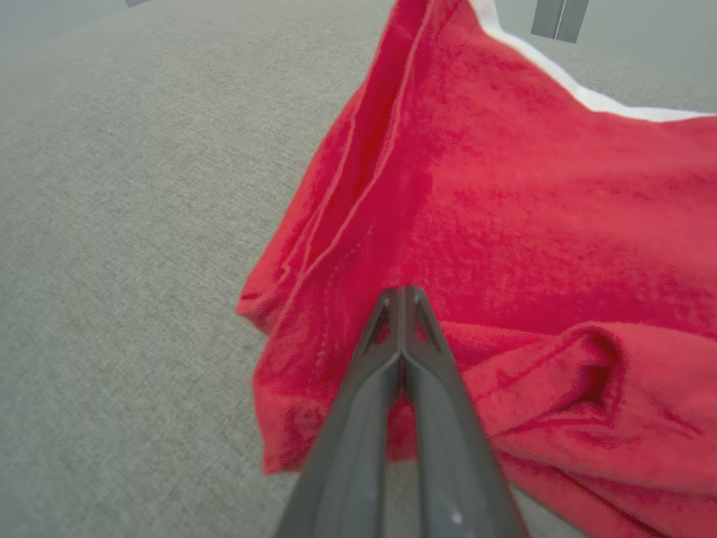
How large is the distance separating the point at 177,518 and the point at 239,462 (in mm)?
24

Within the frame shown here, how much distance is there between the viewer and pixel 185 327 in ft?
0.486

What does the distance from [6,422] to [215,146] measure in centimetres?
15.4

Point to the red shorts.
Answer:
[581,208]

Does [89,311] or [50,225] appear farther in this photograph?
[50,225]

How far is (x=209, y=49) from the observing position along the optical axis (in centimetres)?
30.0

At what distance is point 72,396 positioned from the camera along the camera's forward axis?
142 mm

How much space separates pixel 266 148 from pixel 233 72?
0.105 m

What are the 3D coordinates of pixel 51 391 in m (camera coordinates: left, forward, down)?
(0.117, 0.145, 0.047)

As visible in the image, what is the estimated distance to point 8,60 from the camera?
0.358 meters

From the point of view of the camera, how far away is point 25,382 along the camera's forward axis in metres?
0.150

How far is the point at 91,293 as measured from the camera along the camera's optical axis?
166mm

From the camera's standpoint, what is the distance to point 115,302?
16.1cm

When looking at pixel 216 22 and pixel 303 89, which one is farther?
pixel 216 22

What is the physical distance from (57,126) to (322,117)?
0.596 feet

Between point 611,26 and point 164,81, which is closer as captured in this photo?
point 164,81

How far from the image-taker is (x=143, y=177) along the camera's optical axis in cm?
20.5

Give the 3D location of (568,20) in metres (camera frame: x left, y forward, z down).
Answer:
(-0.309, 0.509, -0.367)
